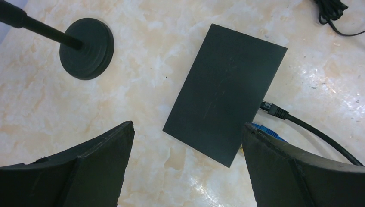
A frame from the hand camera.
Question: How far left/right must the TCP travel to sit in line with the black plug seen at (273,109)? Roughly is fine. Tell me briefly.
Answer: Something like 11 cm right.

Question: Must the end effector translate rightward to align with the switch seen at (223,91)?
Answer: Yes

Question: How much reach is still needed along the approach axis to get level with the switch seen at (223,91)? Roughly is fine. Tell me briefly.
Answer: About 8 cm along the axis.

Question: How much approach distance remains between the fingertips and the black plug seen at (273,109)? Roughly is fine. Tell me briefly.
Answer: The black plug seen at (273,109): 6 cm.

